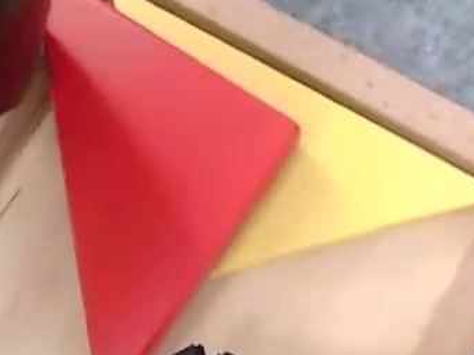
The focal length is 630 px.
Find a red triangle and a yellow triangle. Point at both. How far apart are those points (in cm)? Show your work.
Red triangle: pixel (174, 153), depth ≈ 12.6 cm
Yellow triangle: pixel (353, 180), depth ≈ 13.4 cm
Difference in the image plane ≈ 3.7 cm
Depth difference = 13.4 - 12.6 = 0.8 cm
Total distance = √(difference in the image plane² + depth difference²) = √(3.7² + 0.8²) = 3.8 cm
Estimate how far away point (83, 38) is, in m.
0.131
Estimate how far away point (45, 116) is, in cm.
14.6
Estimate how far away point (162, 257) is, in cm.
12.6
